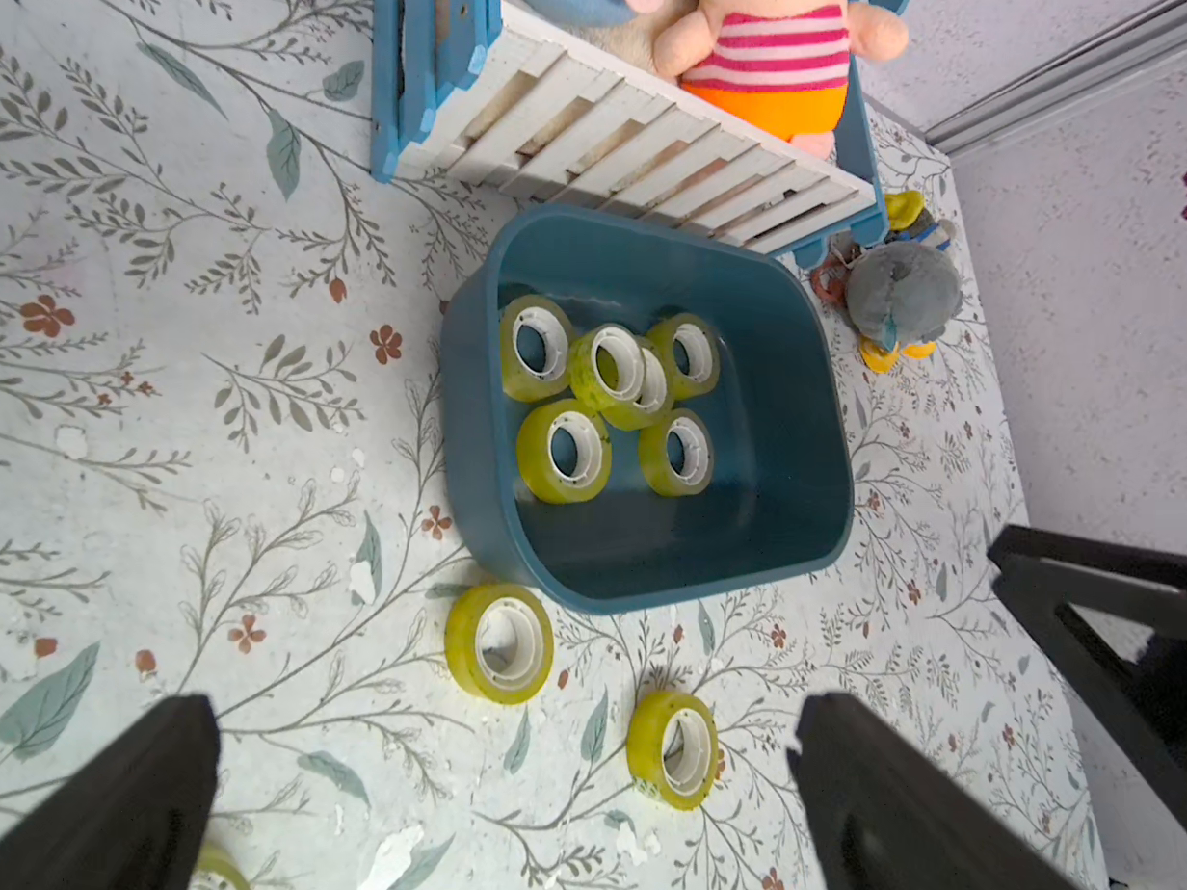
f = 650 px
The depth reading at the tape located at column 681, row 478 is 37 centimetres.
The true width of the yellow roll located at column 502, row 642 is 5 centimetres.
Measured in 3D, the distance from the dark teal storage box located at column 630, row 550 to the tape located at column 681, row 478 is 5 centimetres.
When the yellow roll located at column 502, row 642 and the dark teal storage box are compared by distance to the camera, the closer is the yellow roll.
